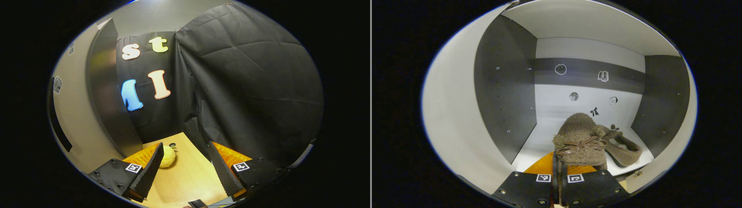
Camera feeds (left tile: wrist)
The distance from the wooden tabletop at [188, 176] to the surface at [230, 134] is 18.6 inches.
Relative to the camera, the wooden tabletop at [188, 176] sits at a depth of 14.2 inches.
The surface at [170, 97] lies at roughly 35.9 inches from the camera.
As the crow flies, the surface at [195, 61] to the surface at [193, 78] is 7.9 inches.
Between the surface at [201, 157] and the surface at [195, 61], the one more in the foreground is the surface at [201, 157].
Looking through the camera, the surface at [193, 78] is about 35.2 inches away.
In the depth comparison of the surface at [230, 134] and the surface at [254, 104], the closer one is the surface at [254, 104].
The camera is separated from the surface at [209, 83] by 27.7 inches.
